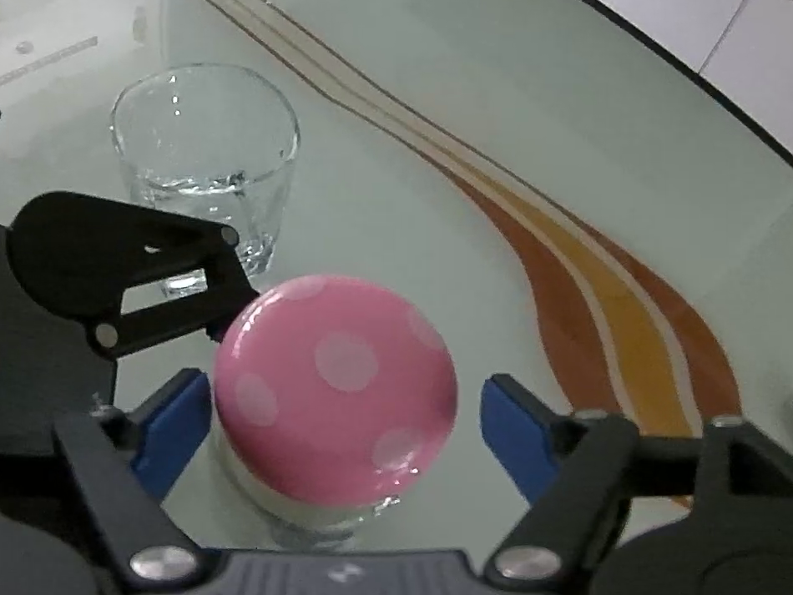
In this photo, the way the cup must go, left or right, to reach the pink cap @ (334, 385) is right.
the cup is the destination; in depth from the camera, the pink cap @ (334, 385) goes farther
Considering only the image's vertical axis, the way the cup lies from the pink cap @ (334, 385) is up.
